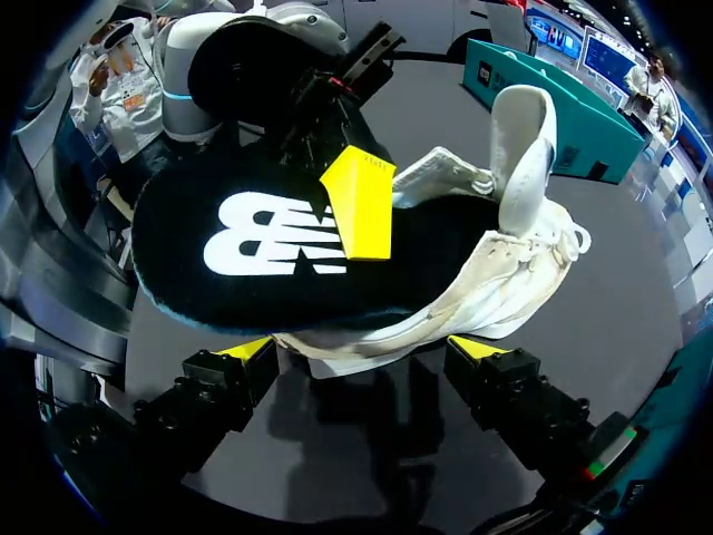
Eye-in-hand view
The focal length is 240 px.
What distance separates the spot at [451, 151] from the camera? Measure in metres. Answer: Maybe 0.296 metres.
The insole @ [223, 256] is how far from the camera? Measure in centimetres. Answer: The insole @ [223, 256] sits about 5.2 centimetres away.
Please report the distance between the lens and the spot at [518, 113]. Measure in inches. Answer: Around 3.1 inches.
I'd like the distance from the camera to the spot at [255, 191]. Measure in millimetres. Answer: About 66 millimetres.
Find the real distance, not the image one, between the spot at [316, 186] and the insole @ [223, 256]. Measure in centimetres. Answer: Around 4.6 centimetres.
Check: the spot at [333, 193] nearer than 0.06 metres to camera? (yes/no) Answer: No.
